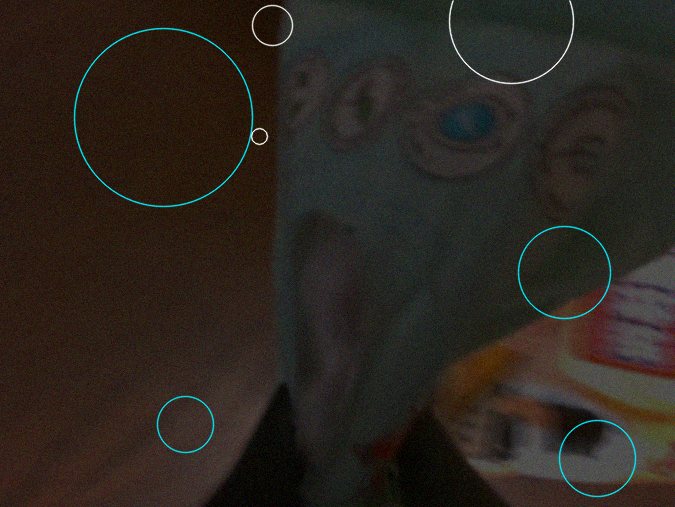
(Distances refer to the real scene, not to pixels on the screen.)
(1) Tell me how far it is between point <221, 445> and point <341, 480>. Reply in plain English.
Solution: The segment joining point <221, 445> and point <341, 480> has a length of 0.183 meters.
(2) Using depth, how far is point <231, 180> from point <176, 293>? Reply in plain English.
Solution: The real-world distance between point <231, 180> and point <176, 293> is approximately 0.059 meters.
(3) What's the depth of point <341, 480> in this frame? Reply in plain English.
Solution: Point <341, 480> sits 0.067 meters from the camera.
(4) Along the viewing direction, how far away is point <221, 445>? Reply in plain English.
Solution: Relative to the camera, point <221, 445> sits at a depth of 0.229 meters.
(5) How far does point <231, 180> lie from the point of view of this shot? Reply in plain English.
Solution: The camera depth at point <231, 180> is 0.205 meters.
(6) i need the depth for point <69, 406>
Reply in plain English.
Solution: The camera is separated from point <69, 406> by 0.223 meters.
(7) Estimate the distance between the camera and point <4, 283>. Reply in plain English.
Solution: The camera is separated from point <4, 283> by 0.211 meters.
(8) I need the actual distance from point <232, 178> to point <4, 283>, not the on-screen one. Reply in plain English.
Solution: In the real scene, point <232, 178> and point <4, 283> are separated by 0.119 meters, point to point.
